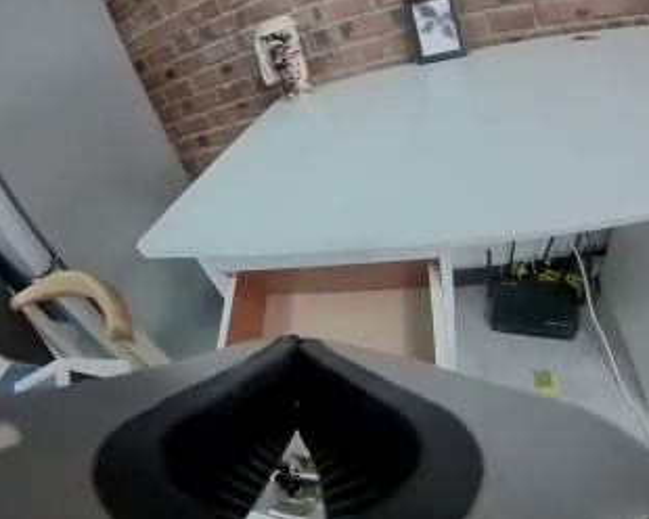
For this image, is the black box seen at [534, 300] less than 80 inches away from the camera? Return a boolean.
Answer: True
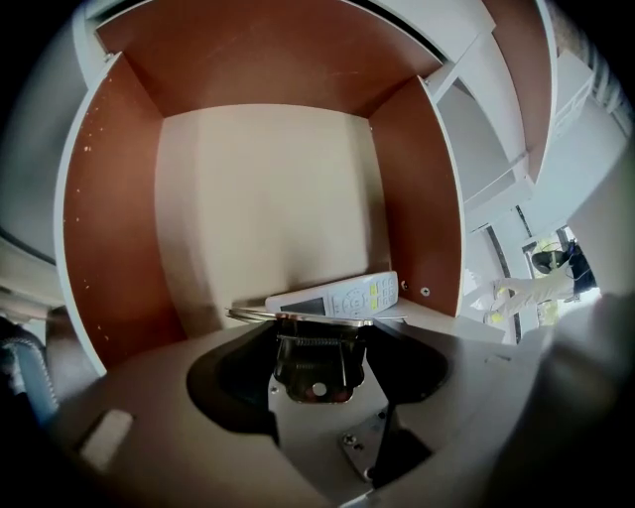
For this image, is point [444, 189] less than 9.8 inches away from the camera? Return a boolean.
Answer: True
